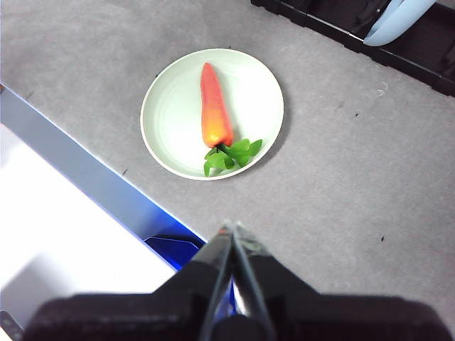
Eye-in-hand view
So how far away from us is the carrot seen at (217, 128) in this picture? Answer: Approx. 412 millimeters.
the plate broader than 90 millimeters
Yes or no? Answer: Yes.
